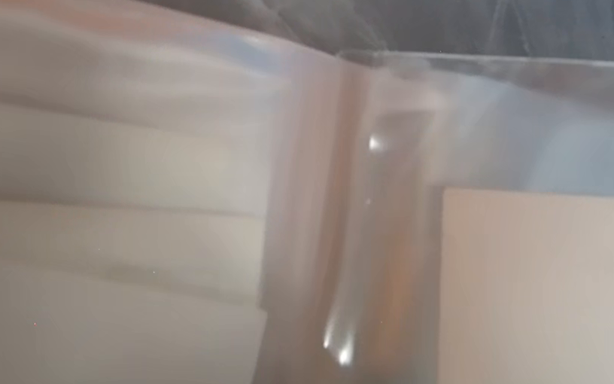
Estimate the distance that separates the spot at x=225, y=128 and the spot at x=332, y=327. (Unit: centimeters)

~4.5 centimetres

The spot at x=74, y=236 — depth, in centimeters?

~8.7 centimetres

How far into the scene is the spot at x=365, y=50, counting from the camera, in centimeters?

~10.9 centimetres

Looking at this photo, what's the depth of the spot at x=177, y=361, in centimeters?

~9.6 centimetres

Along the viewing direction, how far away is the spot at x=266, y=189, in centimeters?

~10.0 centimetres

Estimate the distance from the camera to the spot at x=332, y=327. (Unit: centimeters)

~10.8 centimetres

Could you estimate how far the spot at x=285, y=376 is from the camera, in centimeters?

~10.5 centimetres

